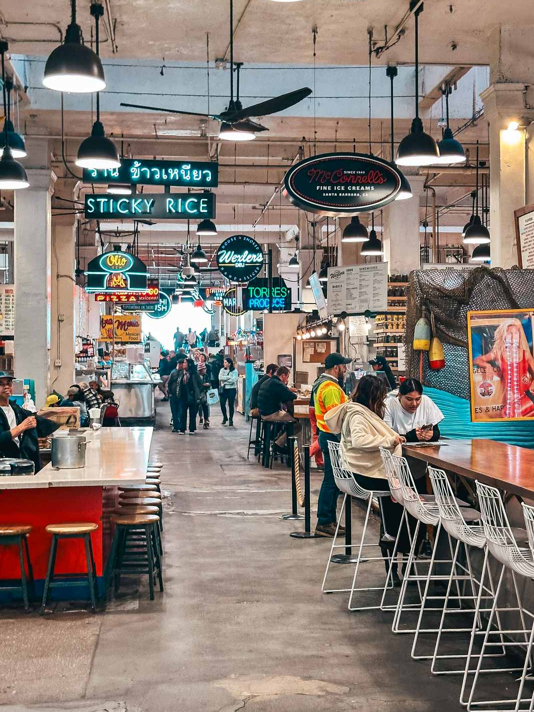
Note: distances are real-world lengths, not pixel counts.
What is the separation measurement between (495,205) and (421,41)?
2143 mm

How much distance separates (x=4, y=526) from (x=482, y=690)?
11.3 ft

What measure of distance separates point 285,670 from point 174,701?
2.47 feet

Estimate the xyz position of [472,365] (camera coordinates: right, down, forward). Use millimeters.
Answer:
(1776, 84, 7399)

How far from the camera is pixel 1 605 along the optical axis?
6.23 m

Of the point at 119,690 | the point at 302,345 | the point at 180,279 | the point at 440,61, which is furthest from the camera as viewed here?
the point at 180,279

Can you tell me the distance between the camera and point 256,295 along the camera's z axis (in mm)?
20882

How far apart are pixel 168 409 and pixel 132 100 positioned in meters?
15.5

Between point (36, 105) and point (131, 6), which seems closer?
point (131, 6)

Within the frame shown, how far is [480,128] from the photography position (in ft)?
45.0

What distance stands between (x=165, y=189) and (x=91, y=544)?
13877mm

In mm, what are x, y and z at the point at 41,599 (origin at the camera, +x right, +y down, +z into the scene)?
(-1643, 1774, 6276)

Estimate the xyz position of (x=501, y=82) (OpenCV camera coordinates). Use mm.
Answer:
(2465, -2874, 8920)

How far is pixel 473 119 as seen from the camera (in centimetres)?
1266

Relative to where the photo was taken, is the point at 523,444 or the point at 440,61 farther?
the point at 440,61

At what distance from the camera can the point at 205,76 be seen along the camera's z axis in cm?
1235

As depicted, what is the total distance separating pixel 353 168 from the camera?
27.5 feet

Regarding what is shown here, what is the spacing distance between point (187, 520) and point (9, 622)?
142 inches

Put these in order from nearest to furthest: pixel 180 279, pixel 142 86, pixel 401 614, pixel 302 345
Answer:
pixel 401 614
pixel 142 86
pixel 302 345
pixel 180 279

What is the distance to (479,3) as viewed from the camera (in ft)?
27.8

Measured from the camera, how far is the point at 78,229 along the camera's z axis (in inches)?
1002

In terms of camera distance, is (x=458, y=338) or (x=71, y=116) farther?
(x=71, y=116)

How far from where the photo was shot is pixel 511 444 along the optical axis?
733 cm
